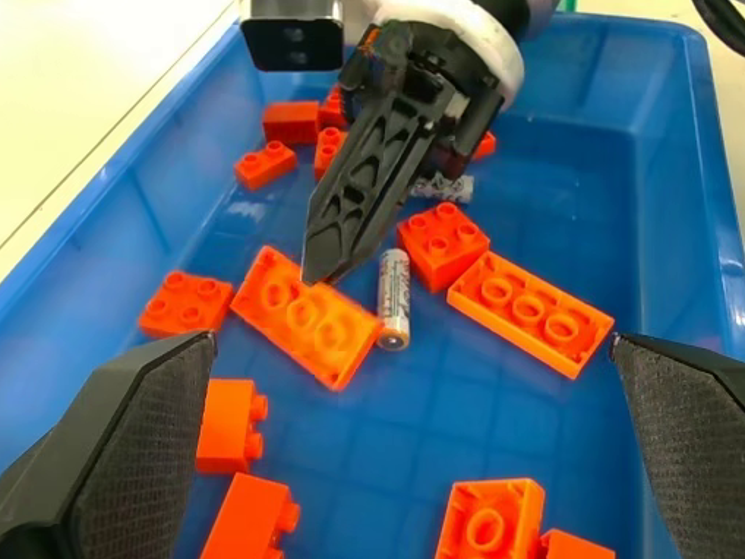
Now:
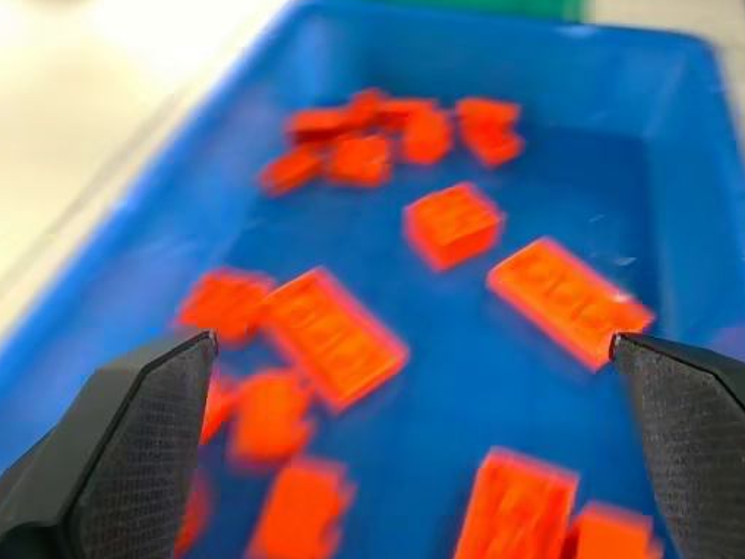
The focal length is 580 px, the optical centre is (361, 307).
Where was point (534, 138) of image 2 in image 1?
[515, 132]
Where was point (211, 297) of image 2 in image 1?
[174, 299]
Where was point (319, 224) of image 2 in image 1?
[291, 222]
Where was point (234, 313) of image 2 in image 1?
[196, 316]
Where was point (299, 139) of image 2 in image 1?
[274, 132]
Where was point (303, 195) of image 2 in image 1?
[276, 192]
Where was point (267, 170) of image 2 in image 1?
[239, 166]
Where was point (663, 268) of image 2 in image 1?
[642, 271]
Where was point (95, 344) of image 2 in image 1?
[46, 350]
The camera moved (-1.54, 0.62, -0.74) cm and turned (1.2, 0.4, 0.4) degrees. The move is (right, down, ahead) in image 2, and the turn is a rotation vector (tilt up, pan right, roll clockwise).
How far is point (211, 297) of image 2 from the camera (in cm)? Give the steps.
Match in image 1: (174, 299)
Lens distortion: small
With the camera's turn undone = (174, 299) rotated by (-1.2, -0.4, -0.4) degrees = (170, 312)
Disparity in x = 170 - 211 = -41 px
Pixels from centre = 170 - 361 = -191 px
Depth = (focal length * move right - pixels from centre * move ahead) / disparity = (580 * (-1.54) - (-191) * (-0.74)) / (-41) = (-893.2 - 141.34) / (-41) = -1034.54 / (-41) = 25.2 cm
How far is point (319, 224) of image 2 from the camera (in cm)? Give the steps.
Match in image 1: (291, 222)
Lens distortion: small
With the camera's turn undone = (291, 222) rotated by (-1.2, -0.4, -0.4) degrees = (287, 235)
Disparity in x = 287 - 319 = -32 px
Pixels from centre = 287 - 361 = -74 px
Depth = (focal length * move right - pixels from centre * move ahead) / disparity = (580 * (-1.54) - (-74) * (-0.74)) / (-32) = (-893.2 - 54.76) / (-32) = -947.96 / (-32) = 29.6 cm
